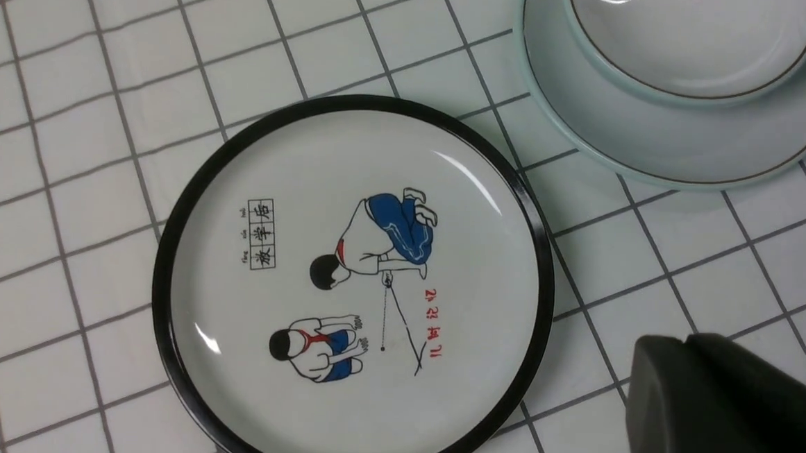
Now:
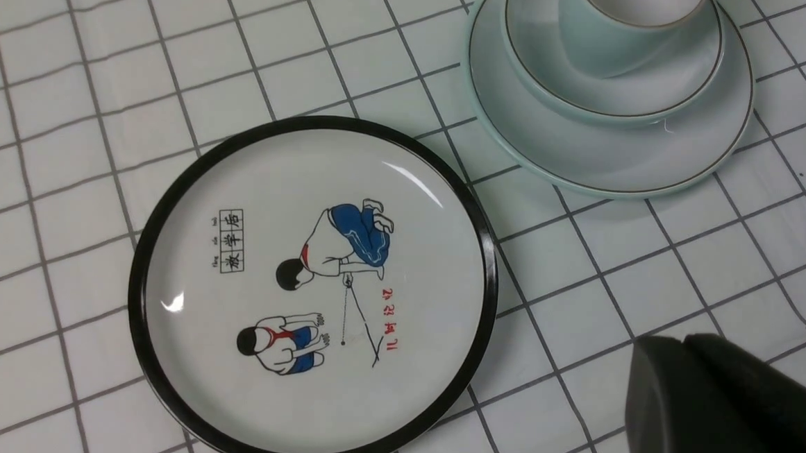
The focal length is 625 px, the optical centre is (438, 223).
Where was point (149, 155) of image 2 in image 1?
[171, 137]
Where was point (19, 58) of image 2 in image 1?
[29, 27]
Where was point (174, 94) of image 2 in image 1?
[196, 68]
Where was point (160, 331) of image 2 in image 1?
[186, 335]
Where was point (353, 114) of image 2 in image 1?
[392, 91]
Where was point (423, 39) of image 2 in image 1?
[469, 2]
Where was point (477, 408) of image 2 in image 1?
[528, 422]
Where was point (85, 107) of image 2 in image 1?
[101, 82]
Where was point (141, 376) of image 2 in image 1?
[166, 381]
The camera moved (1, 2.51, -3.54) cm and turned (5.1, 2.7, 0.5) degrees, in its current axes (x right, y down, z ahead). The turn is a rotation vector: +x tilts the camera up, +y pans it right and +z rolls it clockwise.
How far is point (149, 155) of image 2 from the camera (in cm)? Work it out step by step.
Same point in image 1: (171, 137)
Lens distortion: small
Corrected for the turn = (171, 137) rotated by (-5.1, -2.7, -0.5) degrees = (137, 194)
Parallax in y = 194 - 155 = 39 px
Pixels from centre = 194 - 223 = -29 px
Depth = (focal length * move down - pixels from centre * move ahead) / parallax = (625 * 2.51 - (-29) * (-3.54)) / 39 = (1568.75 - 102.66) / 39 = 1466.09 / 39 = 37.6 cm
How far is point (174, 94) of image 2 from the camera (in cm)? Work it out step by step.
Same point in image 1: (196, 68)
Lens distortion: small
Corrected for the turn = (196, 68) rotated by (-5.1, -2.7, -0.5) degrees = (165, 126)
Parallax in y = 126 - 94 = 32 px
Pixels from centre = 126 - 223 = -97 px
Depth = (focal length * move down - pixels from centre * move ahead) / parallax = (625 * 2.51 - (-97) * (-3.54)) / 32 = (1568.75 - 343.38) / 32 = 1225.37 / 32 = 38.3 cm
